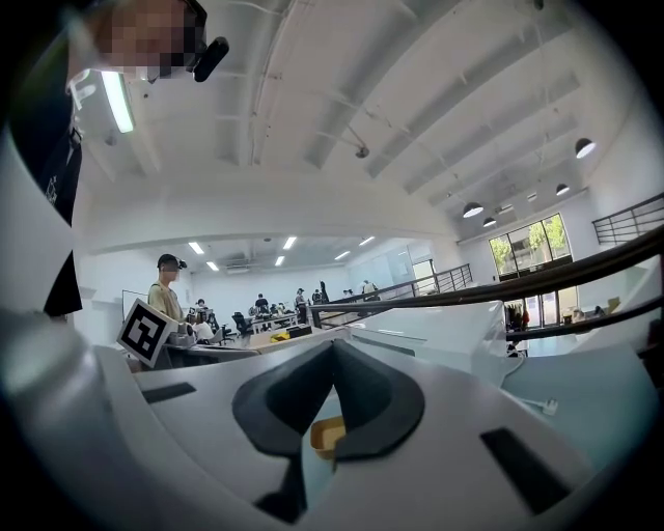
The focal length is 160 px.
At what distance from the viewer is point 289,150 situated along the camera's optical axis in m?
2.241

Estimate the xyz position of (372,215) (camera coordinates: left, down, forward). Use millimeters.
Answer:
(-794, -1024, 3058)

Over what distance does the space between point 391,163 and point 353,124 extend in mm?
1263

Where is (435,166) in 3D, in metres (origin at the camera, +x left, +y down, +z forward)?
(-2.369, -2.321, 2.941)

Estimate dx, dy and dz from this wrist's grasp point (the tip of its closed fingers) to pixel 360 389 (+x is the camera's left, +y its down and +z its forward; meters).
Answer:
(-0.022, 0.016, -0.033)

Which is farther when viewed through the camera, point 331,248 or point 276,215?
point 331,248

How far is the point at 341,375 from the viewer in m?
0.091

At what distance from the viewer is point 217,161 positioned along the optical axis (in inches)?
76.11

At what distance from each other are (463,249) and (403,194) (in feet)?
9.633

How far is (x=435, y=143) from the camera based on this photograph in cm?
236.1

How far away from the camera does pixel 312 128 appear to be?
1.945 m

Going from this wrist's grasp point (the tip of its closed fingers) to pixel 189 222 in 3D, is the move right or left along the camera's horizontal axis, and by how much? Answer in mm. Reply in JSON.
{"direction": "left", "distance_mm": 1991}

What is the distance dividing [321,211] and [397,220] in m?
1.832

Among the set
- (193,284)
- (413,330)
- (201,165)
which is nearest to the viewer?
(413,330)

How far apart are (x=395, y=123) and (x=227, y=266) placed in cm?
551.6

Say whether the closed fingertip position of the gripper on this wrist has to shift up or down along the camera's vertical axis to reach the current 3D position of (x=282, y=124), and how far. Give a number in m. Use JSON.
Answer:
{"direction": "up", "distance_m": 2.063}

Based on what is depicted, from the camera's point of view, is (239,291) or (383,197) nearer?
(383,197)

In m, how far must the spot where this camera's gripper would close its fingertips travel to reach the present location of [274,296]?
5.008

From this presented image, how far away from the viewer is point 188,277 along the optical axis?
3.898 metres

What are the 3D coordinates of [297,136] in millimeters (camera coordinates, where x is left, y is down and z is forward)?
(571, -2018, 2013)

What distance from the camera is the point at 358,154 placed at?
1821 millimetres

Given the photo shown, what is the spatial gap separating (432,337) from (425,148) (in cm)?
376.9

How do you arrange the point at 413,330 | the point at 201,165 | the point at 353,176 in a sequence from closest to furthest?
1. the point at 413,330
2. the point at 201,165
3. the point at 353,176

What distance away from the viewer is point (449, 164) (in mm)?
2696

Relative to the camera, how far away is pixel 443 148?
2.472m

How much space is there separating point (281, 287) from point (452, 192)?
5748 mm

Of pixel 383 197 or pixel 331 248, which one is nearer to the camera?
pixel 383 197
